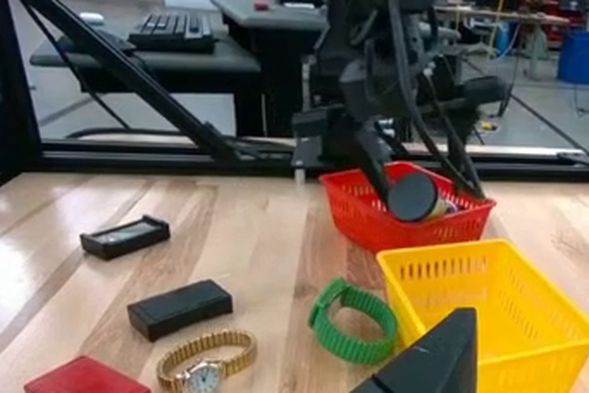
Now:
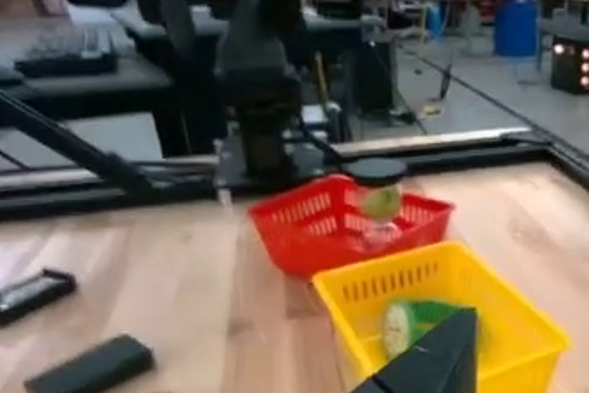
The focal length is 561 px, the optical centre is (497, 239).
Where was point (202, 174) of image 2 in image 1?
[283, 153]
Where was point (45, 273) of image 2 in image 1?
[144, 219]
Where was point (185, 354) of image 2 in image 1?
[259, 303]
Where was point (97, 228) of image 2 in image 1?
[187, 188]
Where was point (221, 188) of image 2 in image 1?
[297, 168]
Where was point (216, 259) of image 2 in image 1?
[288, 229]
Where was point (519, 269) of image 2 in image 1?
[561, 276]
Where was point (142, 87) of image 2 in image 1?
[233, 70]
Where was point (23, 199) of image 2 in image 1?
[127, 154]
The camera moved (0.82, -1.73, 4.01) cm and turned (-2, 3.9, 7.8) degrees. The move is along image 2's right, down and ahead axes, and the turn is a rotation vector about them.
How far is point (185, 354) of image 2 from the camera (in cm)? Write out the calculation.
In image 1: (259, 303)
Lens distortion: small
Corrected for the turn = (259, 303) rotated by (2, -3.9, -7.8) degrees = (224, 320)
Disparity in x = 224 - 185 = 39 px
Pixels from centre = 224 - 497 = -273 px
Depth = (focal length * move right - pixels from centre * move ahead) / disparity = (561 * 0.82 - (-273) * 4.01) / 39 = (460.02 - (-1094.73)) / 39 = 1554.75 / 39 = 39.9 cm
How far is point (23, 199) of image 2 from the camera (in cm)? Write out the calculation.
In image 1: (127, 154)
Lens distortion: too large to triangulate
Estimated depth ≈ 60.4 cm
